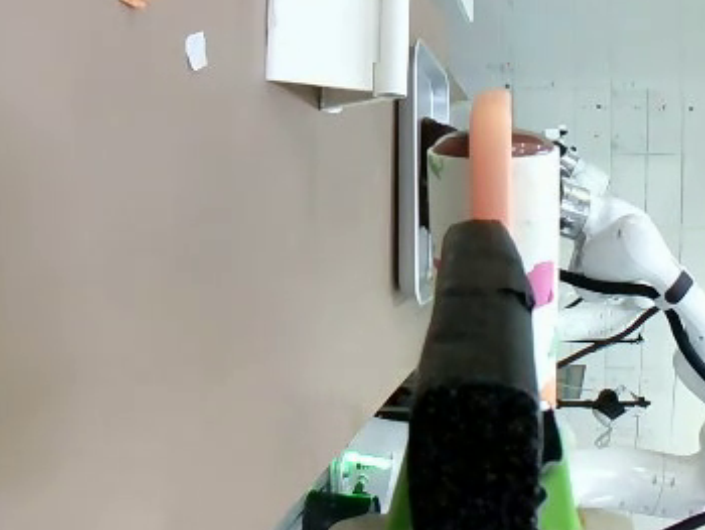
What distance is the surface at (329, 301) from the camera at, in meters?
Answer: Roughly 0.68 m from the viewpoint.
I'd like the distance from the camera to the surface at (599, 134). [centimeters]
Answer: Estimated at 392 cm.
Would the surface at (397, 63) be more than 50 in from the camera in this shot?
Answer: no
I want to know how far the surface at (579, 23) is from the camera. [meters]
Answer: Estimated at 3.94 m.
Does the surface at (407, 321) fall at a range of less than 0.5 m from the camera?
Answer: no
